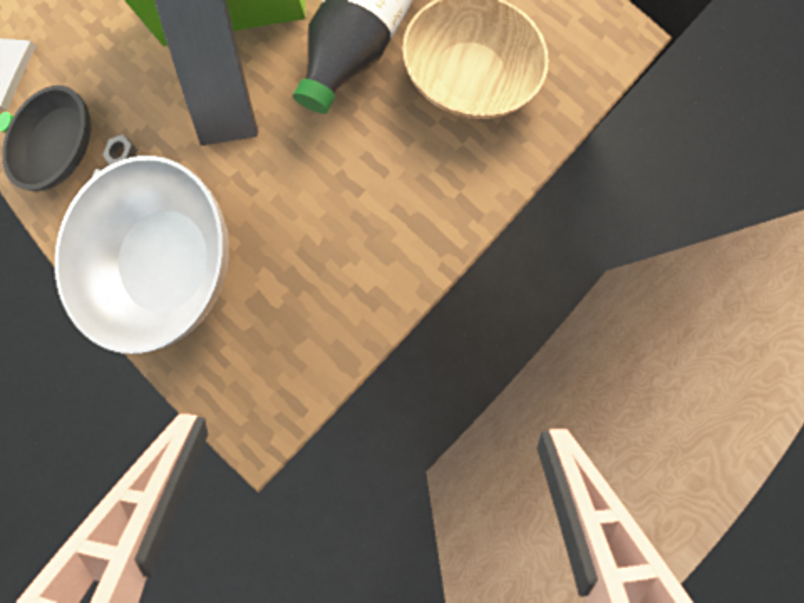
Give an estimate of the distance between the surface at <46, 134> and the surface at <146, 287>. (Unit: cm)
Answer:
20 cm
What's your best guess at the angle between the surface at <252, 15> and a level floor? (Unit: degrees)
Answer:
90°
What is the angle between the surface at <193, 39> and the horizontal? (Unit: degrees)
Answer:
52°
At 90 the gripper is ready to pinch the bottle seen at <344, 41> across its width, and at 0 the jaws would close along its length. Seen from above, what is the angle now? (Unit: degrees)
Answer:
68°
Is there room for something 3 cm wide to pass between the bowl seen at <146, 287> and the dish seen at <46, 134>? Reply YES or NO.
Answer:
YES
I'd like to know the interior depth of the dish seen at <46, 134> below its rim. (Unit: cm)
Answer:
2 cm
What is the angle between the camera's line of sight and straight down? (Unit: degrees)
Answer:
3°
